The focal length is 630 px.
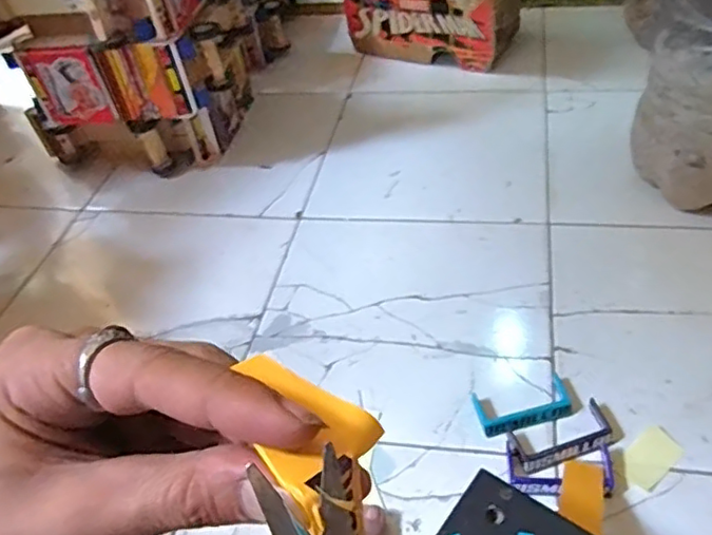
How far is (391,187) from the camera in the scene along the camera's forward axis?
1.030 metres

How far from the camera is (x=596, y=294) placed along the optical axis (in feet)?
2.692

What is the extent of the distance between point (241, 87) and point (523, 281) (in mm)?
717

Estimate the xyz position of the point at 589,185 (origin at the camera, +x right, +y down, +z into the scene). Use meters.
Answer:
(0.370, -0.130, 0.981)

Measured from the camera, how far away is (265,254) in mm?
983

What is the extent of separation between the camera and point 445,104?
1196 millimetres

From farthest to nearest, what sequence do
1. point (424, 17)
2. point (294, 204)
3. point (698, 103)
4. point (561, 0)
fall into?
point (561, 0) > point (424, 17) > point (294, 204) > point (698, 103)

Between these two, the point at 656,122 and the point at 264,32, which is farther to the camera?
the point at 264,32

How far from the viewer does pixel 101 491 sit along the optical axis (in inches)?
6.83

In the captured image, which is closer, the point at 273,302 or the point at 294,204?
the point at 273,302

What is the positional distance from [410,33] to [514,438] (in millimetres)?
901

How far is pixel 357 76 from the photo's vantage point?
1.324m

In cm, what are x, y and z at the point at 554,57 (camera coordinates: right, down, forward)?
(43.0, -45.4, 134.8)

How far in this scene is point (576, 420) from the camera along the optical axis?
0.687m

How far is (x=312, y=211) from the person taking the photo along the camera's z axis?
1.034m

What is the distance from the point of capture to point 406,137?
114.4cm

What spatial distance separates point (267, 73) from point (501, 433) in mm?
983

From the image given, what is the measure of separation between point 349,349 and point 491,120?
1.791 ft

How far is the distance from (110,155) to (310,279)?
516 mm

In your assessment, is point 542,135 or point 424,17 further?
point 424,17

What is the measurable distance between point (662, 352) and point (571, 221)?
0.265 m

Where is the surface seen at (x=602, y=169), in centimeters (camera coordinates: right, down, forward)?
(40.3, -16.0, 100.9)

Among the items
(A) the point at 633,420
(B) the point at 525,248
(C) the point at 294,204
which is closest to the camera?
(A) the point at 633,420
